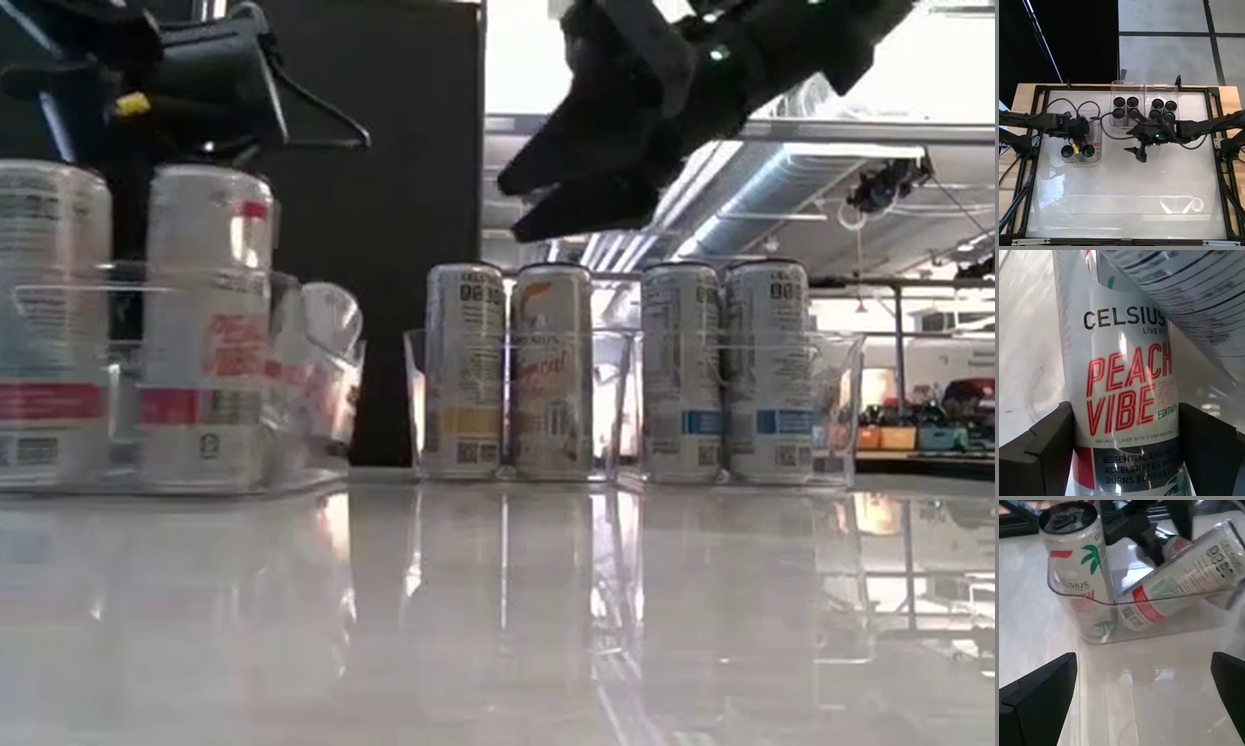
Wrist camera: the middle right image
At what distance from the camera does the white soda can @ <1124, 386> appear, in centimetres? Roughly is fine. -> 8 centimetres.
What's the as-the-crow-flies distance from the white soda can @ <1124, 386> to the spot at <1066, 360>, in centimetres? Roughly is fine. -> 3 centimetres.
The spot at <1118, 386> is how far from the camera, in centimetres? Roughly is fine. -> 8 centimetres.
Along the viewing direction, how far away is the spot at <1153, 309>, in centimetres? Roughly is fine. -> 9 centimetres.
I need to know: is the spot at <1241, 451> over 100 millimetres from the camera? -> No.
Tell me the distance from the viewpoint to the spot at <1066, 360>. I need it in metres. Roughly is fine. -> 0.09 metres.
